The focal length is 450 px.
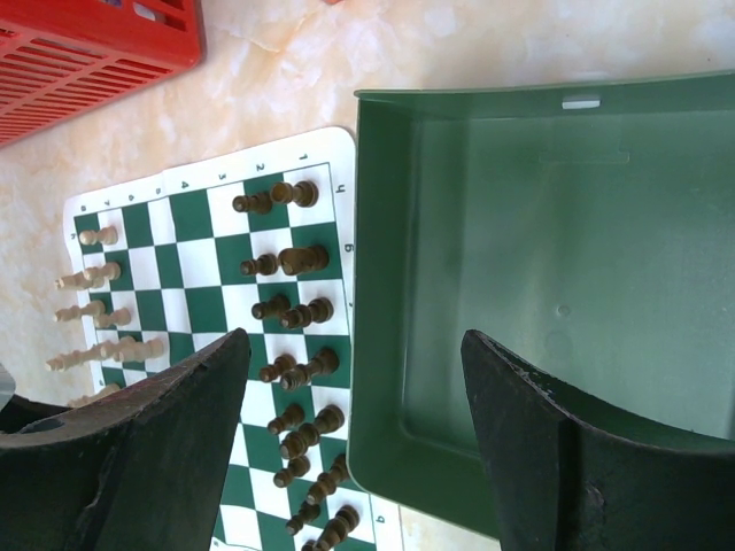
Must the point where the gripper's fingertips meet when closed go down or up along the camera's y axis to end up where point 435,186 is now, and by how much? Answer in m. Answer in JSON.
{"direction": "up", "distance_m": 0.072}

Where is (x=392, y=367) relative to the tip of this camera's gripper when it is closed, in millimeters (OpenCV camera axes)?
(18, 32, 117)

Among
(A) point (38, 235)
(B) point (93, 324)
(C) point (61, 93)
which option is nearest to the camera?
(C) point (61, 93)

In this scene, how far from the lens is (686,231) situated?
0.20 m

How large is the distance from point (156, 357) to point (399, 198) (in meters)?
0.27

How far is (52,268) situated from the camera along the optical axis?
465mm

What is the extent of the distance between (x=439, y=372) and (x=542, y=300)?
0.242ft

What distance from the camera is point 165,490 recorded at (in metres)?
0.08

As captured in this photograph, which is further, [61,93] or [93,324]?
[93,324]

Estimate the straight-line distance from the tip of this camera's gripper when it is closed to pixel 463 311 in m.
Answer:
0.12

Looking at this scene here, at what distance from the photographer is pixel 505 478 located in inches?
4.11

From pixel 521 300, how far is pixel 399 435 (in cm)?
11.2

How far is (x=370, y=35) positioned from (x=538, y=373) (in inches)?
8.98

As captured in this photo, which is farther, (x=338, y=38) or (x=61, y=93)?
(x=61, y=93)

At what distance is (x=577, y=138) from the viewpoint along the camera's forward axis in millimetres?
215

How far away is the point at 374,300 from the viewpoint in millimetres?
237

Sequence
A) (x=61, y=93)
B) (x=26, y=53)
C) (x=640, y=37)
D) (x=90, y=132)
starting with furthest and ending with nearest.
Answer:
(x=90, y=132) → (x=61, y=93) → (x=26, y=53) → (x=640, y=37)

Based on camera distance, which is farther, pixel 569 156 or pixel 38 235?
pixel 38 235

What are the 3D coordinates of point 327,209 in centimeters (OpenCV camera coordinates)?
(-2.5, -4.5, 28.9)

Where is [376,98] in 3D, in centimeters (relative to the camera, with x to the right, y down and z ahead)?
(0.4, -8.2, 20.3)

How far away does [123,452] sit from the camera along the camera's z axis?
6.9cm

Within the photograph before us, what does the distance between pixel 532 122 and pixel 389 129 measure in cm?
7.1

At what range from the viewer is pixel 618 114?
0.671 ft

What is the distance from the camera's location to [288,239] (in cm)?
30.7

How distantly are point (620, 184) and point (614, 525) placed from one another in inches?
7.30

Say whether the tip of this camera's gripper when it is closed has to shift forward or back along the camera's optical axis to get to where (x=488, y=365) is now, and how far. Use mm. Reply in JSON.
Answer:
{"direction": "back", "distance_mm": 30}

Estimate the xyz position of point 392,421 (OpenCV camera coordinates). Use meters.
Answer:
(0.015, 0.087, 0.274)
